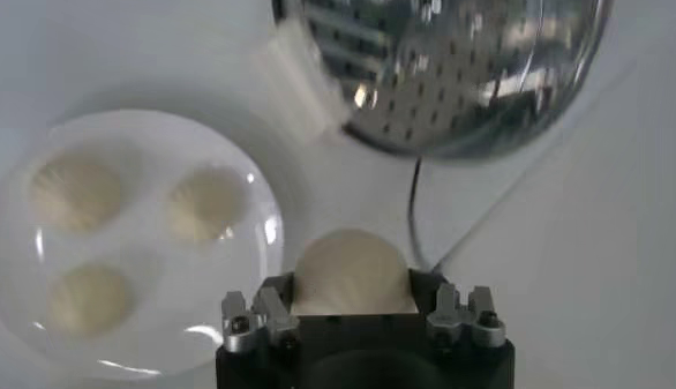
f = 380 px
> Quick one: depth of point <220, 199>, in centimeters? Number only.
45.7
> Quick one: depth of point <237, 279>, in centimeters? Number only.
48.9
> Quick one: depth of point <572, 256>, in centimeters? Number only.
63.5
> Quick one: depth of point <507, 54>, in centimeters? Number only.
39.3
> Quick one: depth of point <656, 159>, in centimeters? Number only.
62.0
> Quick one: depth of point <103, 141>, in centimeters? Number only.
40.9
